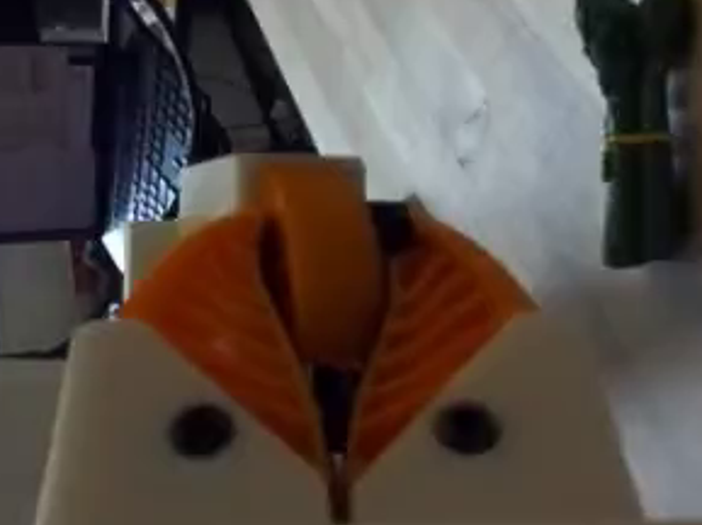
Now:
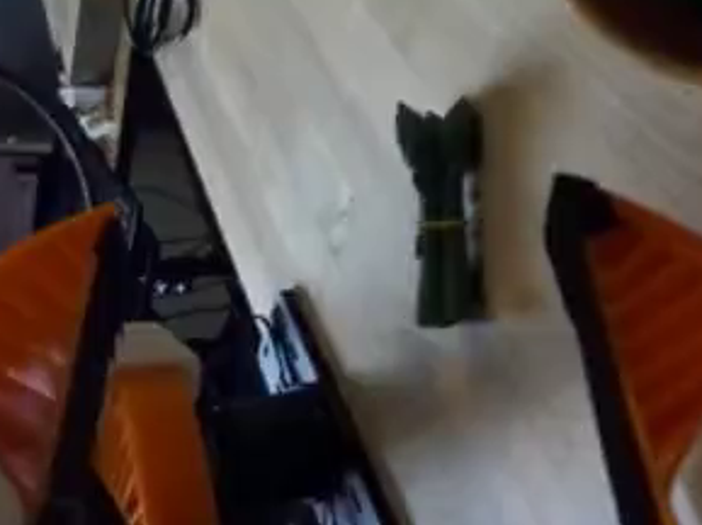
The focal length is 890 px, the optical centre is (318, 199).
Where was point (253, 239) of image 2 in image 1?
[349, 140]
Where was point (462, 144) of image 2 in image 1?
[668, 33]
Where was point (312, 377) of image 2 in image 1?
hidden
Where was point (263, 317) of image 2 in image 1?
hidden
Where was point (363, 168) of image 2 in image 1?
[502, 63]
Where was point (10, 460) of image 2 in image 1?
on the gripper
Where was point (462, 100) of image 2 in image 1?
out of view
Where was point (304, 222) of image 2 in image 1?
[418, 125]
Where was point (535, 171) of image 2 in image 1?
out of view
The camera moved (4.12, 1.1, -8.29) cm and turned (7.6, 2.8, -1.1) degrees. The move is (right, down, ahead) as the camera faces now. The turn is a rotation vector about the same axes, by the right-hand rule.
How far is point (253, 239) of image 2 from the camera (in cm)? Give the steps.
Match in image 1: (349, 140)
Lens distortion: small
Without the rotation = (349, 140) rotated by (-7.6, -2.8, 1.1) degrees = (305, 258)
Disparity in x = 305 - 253 = 52 px
Pixels from centre = 305 - 318 = -13 px
Depth = (focal length * move right - pixels from centre * move ahead) / disparity = (890 * 4.12 - (-13) * (-8.29)) / 52 = (3666.8 - 107.77) / 52 = 3559.03 / 52 = 68.4 cm
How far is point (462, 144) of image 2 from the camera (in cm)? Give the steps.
Match in image 1: (668, 33)
Lens distortion: small
Without the rotation = (668, 33) rotated by (-7.6, -2.8, 1.1) degrees = (616, 161)
Disparity in x = 616 - 462 = 154 px
Pixels from centre = 616 - 318 = 298 px
Depth = (focal length * move right - pixels from centre * move ahead) / disparity = (890 * 4.12 - 298 * (-8.29)) / 154 = (3666.8 - (-2470.42)) / 154 = 6137.22 / 154 = 39.9 cm
